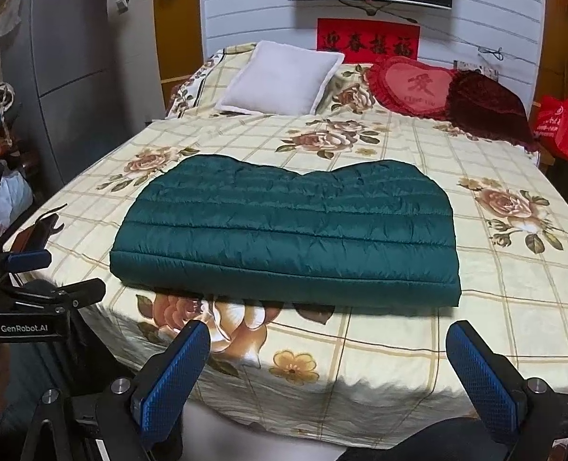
<question>I need the actual distance from the surface at <297, 49> to the surface at <127, 163>, not the on-screen one. [m]</question>
<answer>The distance separating the surface at <297, 49> and the surface at <127, 163> is roughly 0.830 metres.</answer>
<question>0.36 metres — is the surface at <127, 163> closer than that to the camera? (yes/no)</question>
<answer>No.</answer>
<question>Which one is less deep in the scene, the surface at <408, 17> or the surface at <123, 202>?</question>
<answer>Checking the surface at <408, 17> against the surface at <123, 202>, the one with less depth is the surface at <123, 202>.</answer>
